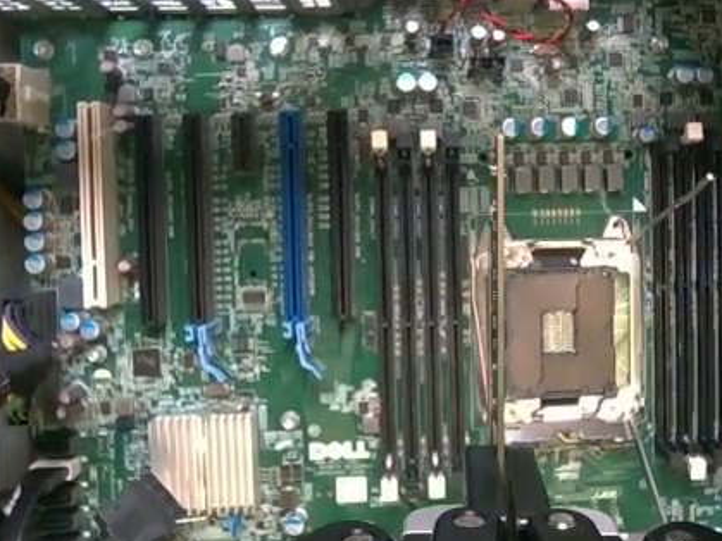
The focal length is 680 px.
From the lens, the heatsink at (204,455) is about 29.6 cm away.
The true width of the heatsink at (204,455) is 4.5 cm.
